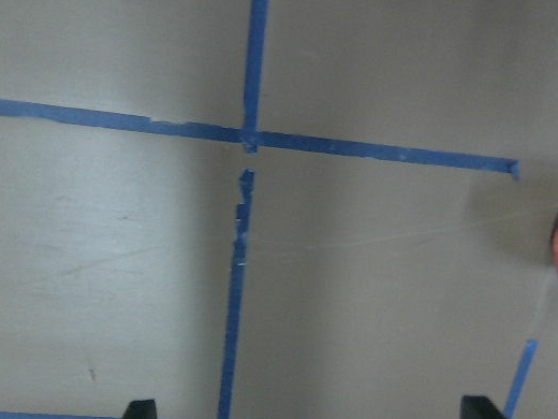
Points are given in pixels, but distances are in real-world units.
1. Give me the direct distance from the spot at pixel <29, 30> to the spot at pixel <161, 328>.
My estimate is 8.5 inches.
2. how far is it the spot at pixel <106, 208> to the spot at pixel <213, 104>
Just about 3.9 inches.
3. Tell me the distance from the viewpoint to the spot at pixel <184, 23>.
Close to 11.7 inches.
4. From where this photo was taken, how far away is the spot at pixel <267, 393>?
About 15.5 inches.
